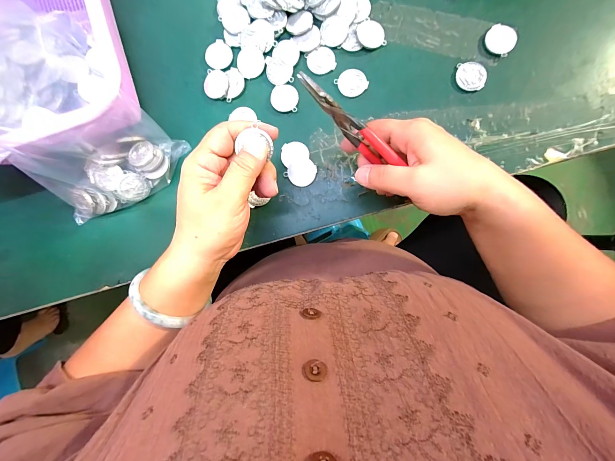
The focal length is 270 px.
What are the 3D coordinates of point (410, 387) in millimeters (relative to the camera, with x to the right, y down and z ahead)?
(57, 86, 152)

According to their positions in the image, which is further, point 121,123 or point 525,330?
point 121,123

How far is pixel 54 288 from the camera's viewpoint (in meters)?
0.306

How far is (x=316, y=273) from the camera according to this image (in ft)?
0.951

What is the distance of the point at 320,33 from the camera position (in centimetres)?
29.1

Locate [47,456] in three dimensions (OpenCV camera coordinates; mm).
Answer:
(-157, 136, 166)

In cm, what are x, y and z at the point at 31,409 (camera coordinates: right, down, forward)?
(-19.7, 12.8, 19.6)

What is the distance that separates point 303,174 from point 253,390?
0.668 feet

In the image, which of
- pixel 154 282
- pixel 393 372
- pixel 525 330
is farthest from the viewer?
pixel 154 282

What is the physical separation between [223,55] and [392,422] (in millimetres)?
357

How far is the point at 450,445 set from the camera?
0.427 ft

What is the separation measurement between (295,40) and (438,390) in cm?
33.4

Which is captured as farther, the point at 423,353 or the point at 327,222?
the point at 327,222

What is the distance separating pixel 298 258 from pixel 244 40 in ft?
0.802

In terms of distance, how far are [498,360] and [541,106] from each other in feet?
0.874

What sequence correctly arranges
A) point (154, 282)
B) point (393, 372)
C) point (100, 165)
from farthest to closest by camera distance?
point (100, 165)
point (154, 282)
point (393, 372)

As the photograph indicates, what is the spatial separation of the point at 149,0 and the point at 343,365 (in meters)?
0.424

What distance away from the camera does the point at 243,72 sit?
11.69 inches

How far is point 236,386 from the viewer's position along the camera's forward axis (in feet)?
0.495

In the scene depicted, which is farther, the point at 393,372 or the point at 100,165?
the point at 100,165

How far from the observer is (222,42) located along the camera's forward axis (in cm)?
30.1

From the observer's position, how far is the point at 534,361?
15.6cm

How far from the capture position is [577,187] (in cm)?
94.5
